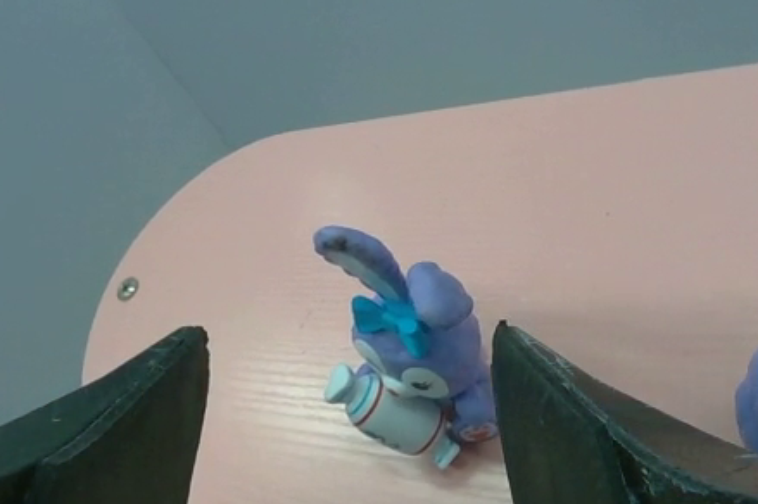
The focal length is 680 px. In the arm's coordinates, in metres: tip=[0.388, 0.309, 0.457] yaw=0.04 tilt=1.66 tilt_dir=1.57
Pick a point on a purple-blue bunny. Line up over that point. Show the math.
Purple-blue bunny: pixel (416, 354)
Going straight down, the gripper lands at: (469, 487)
Gap right in the picture: about 0.007 m (as if seen from straight overhead; perspective puts the point's pixel left of the landing spot)
Gap up in the picture: about 0.010 m
Picture right, in the arm's axes = (cos(yaw), sin(yaw)) = (cos(0.04), sin(0.04)) = (0.999, 0.040)
Picture up, in the arm's axes = (-sin(yaw), cos(yaw)) = (-0.040, 0.999)
Move = gap right * picture right + gap up * picture up = 0.007 * (0.999, 0.040) + 0.010 * (-0.040, 0.999) = (0.007, 0.010) m
Goal = tip + move = (0.388, 0.309) + (0.007, 0.010) = (0.395, 0.319) m
Length of the move = sqrt(0.007^2 + 0.010^2) = 0.012 m
Lined up already (within 0.02 m)? 0.012 < 0.02, so yes
